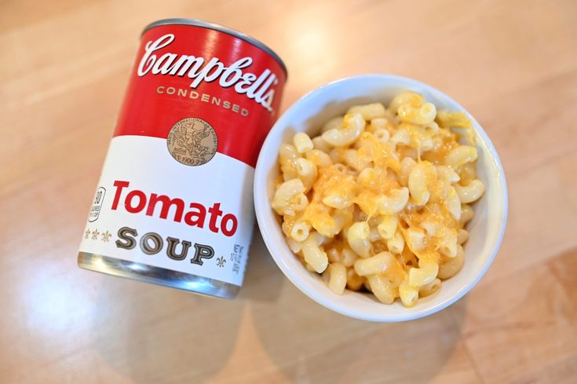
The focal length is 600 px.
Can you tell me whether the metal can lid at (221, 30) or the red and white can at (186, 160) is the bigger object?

the red and white can

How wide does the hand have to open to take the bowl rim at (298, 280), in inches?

4.1 in

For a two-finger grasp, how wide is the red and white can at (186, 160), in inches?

2.4 in

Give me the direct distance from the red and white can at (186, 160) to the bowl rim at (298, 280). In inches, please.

2.6 in

